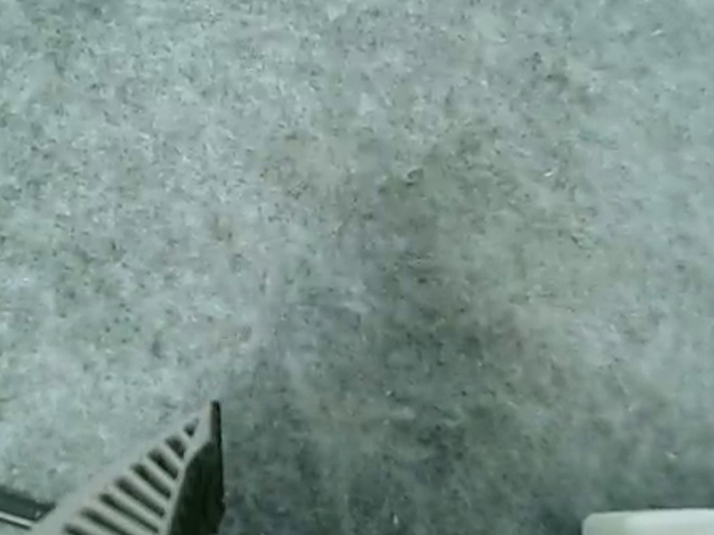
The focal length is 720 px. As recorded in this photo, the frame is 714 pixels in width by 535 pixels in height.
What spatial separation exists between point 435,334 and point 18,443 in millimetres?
95

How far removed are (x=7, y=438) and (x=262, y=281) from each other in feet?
0.209

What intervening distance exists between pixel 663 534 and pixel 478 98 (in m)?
0.115

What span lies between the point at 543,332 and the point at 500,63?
0.253 feet

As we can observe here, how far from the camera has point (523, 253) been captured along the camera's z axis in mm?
187

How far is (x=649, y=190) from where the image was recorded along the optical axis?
20.4 cm

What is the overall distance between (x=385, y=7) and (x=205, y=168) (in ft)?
0.235

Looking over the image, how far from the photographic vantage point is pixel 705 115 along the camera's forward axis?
0.720 feet

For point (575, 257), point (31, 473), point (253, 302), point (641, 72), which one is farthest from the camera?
point (641, 72)

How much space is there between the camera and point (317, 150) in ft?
0.596

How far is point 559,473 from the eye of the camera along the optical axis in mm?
168

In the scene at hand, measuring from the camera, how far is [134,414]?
0.148 metres

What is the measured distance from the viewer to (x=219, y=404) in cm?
15.3

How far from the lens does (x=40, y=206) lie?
15.9 centimetres

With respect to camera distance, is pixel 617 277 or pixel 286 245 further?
pixel 617 277

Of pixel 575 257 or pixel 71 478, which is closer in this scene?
pixel 71 478

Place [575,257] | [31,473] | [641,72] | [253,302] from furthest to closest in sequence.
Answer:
1. [641,72]
2. [575,257]
3. [253,302]
4. [31,473]

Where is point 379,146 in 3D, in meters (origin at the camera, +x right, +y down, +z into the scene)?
(0.006, -0.031, 0.187)

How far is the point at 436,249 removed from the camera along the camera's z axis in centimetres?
18.1

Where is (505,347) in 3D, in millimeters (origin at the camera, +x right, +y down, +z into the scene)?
(36, 19, 176)

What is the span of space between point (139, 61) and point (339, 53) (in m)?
0.052

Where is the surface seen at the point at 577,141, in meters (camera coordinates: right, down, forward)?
(0.059, -0.034, 0.204)
